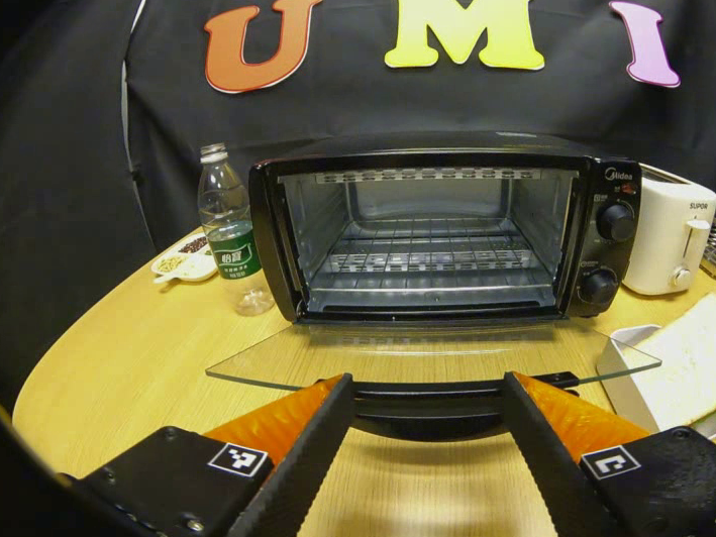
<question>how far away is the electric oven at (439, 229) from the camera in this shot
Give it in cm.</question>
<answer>about 43.6 cm</answer>
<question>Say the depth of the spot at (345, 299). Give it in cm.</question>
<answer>about 31.1 cm</answer>
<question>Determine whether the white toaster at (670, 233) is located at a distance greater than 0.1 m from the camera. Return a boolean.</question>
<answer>true</answer>
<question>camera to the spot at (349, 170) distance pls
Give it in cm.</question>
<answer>about 23.0 cm</answer>
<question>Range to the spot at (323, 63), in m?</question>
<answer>about 0.556 m</answer>
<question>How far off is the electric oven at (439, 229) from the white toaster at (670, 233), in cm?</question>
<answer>about 30.3 cm</answer>
